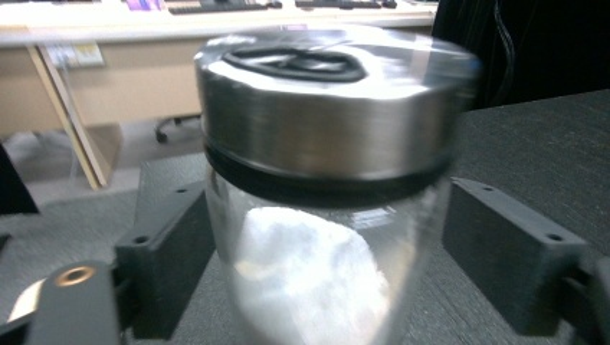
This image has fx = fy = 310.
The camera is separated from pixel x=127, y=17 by 1368 mm.
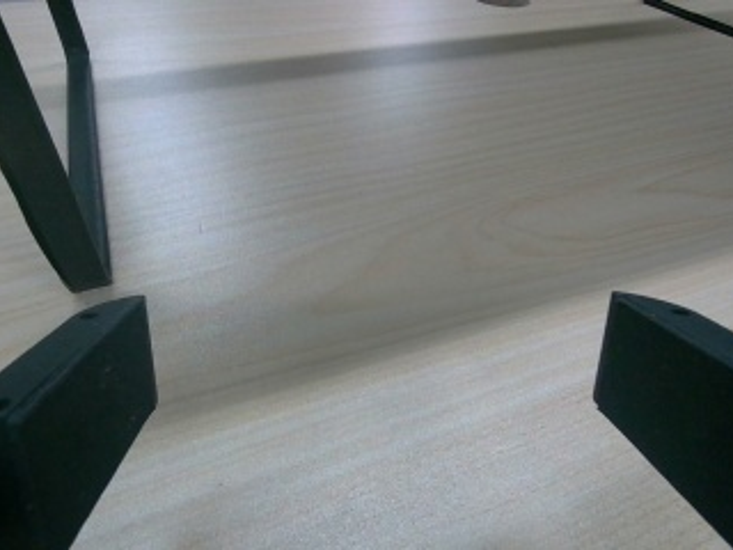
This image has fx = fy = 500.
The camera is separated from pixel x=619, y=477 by 142 mm.
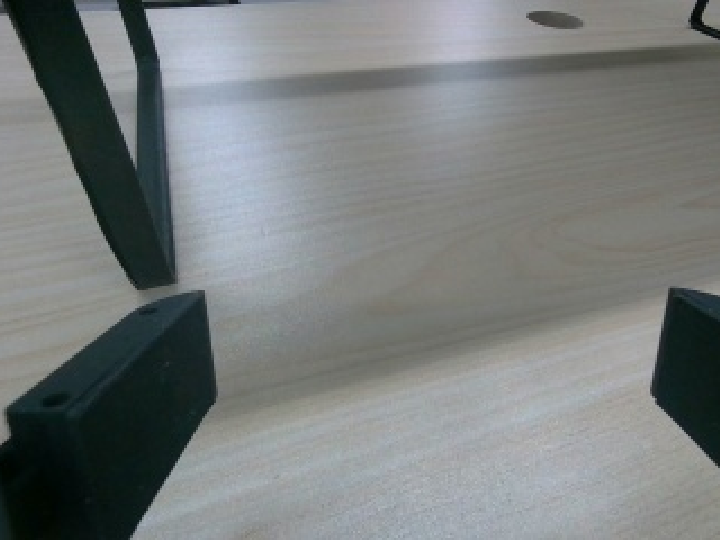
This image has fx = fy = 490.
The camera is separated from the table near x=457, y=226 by 216 mm.
